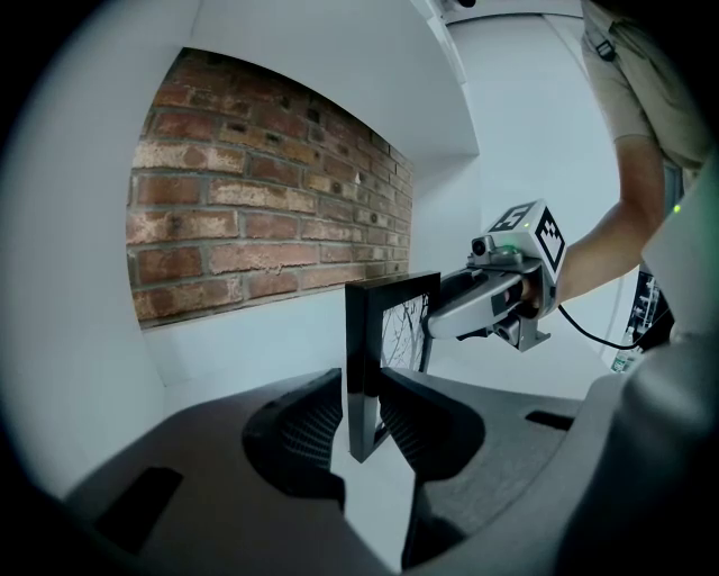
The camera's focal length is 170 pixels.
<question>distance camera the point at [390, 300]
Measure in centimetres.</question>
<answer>Its depth is about 10 centimetres.</answer>
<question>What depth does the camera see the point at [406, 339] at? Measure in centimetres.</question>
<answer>The point at [406, 339] sits about 12 centimetres away.</answer>
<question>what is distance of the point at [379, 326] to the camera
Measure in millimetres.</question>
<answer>Around 96 millimetres.</answer>
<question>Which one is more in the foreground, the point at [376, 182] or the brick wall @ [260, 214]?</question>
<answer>It looks like the brick wall @ [260, 214] is nearer.</answer>
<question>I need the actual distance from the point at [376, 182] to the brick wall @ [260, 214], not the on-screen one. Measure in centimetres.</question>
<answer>Looks like 42 centimetres.</answer>
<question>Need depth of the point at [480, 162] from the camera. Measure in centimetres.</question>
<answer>The depth is 41 centimetres.</answer>
